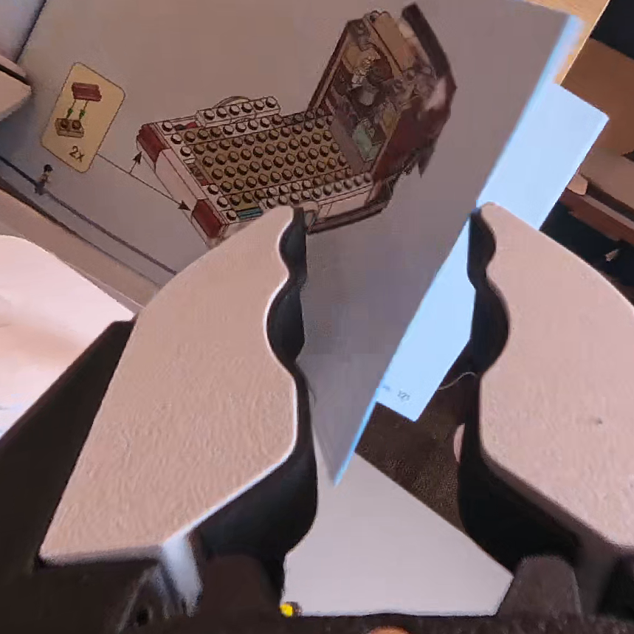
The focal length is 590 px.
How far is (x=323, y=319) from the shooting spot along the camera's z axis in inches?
6.84

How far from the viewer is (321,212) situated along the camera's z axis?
17.8 cm

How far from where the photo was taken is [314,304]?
176mm

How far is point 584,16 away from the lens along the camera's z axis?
0.571 feet

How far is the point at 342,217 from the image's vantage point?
0.173 m
